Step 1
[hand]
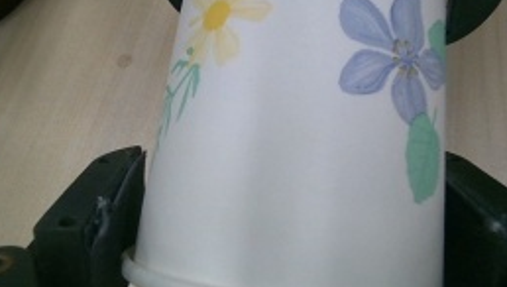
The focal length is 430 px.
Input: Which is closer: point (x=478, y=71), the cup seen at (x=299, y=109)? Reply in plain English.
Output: Comparing point (x=478, y=71) with the cup seen at (x=299, y=109), the nearer to the camera is the cup seen at (x=299, y=109).
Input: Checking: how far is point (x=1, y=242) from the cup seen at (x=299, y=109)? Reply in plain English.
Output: From point (x=1, y=242) to the cup seen at (x=299, y=109) it is 12.6 cm.
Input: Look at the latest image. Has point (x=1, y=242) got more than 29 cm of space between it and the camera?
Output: No.
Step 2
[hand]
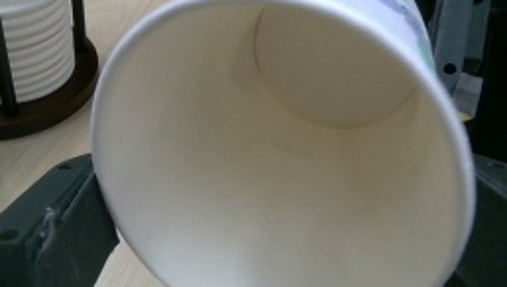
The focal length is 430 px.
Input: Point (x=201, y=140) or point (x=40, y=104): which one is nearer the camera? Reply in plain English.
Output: Weighing point (x=201, y=140) against point (x=40, y=104) for camera distance, the nearer is point (x=201, y=140).
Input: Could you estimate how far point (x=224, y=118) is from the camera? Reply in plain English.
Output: Point (x=224, y=118) sits 11.3 cm from the camera.
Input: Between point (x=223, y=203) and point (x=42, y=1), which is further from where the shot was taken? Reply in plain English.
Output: Comparing how far point (x=42, y=1) and point (x=223, y=203) are from the camera, the farther is point (x=42, y=1).
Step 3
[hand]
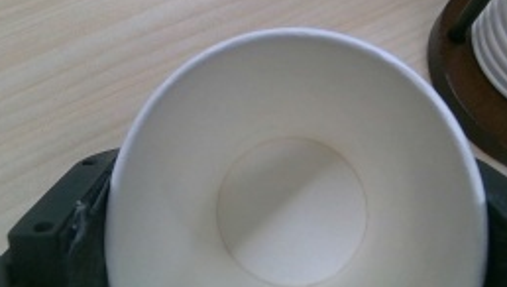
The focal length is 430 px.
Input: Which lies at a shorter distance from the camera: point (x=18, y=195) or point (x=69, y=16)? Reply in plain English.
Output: Looking at point (x=18, y=195) and point (x=69, y=16), what sits nearer the lens is point (x=18, y=195).
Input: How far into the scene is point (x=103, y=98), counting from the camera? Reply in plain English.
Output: From the viewpoint of this photo, point (x=103, y=98) is 18.1 cm away.
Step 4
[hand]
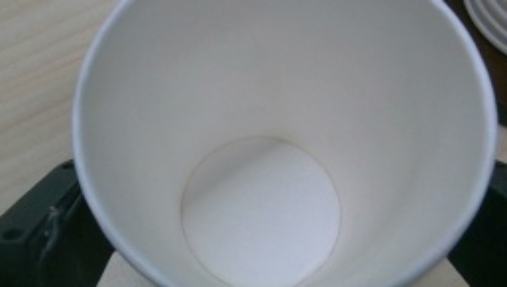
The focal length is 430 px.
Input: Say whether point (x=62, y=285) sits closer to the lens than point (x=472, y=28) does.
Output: Yes.
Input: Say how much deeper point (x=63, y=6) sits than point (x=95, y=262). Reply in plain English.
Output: Along the optical axis, point (x=63, y=6) is offset behind point (x=95, y=262) by 9.9 cm.
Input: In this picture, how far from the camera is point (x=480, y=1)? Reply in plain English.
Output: The camera is separated from point (x=480, y=1) by 16.5 cm.
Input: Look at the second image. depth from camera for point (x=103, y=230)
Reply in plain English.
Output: The camera depth at point (x=103, y=230) is 8.8 cm.
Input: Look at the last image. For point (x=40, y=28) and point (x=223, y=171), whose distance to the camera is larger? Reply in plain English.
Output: Checking point (x=40, y=28) against point (x=223, y=171), the farther from the camera turns out to be point (x=40, y=28).
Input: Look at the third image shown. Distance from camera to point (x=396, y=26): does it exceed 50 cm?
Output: No.
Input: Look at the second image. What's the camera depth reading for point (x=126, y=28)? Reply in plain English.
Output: The distance from the camera to point (x=126, y=28) is 30.0 cm.
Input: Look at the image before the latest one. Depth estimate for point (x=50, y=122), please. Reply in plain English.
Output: The depth of point (x=50, y=122) is 17.4 cm.
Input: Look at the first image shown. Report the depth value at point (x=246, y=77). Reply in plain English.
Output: The camera sees point (x=246, y=77) at a depth of 6.0 cm.
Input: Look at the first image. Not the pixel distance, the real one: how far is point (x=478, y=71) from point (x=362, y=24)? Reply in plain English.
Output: The real-world distance between point (x=478, y=71) and point (x=362, y=24) is approximately 13.2 cm.
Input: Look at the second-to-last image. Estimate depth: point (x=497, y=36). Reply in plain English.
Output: Point (x=497, y=36) has a depth from the camera of 17.4 cm.
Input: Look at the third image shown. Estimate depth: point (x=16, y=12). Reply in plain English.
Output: The distance between the camera and point (x=16, y=12) comes out to 19.5 cm.
